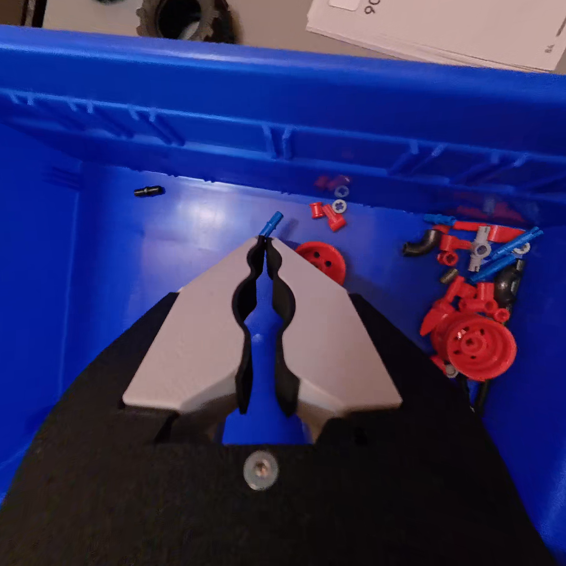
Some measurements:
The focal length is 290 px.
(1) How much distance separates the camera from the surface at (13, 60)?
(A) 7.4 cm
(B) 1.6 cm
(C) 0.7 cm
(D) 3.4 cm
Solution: (A) 7.4 cm
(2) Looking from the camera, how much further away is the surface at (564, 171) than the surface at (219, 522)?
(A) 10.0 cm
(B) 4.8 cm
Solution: (B) 4.8 cm
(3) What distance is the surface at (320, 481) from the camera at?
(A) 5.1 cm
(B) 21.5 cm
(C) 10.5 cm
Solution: (A) 5.1 cm
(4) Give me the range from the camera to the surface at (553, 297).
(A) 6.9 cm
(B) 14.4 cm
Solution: (B) 14.4 cm
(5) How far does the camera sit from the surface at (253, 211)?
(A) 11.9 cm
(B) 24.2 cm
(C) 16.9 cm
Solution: (C) 16.9 cm
